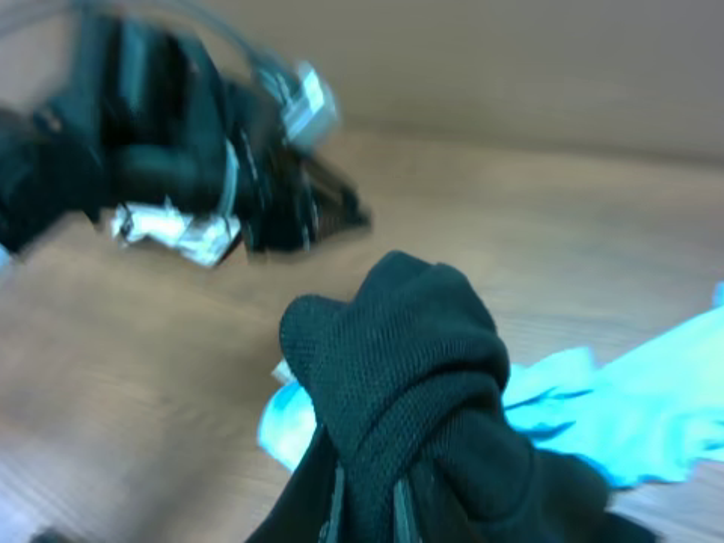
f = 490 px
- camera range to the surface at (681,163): 25.9 inches.
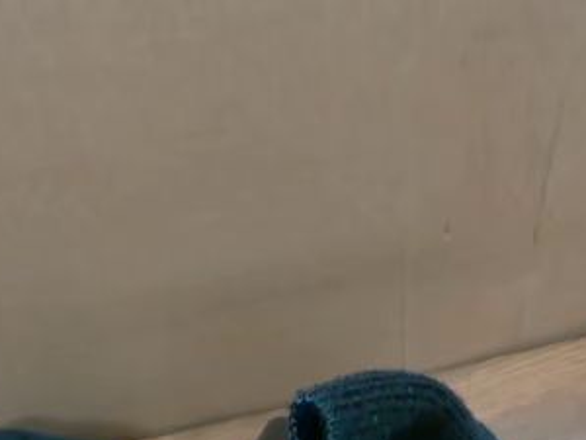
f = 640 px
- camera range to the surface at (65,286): 22.9 inches.
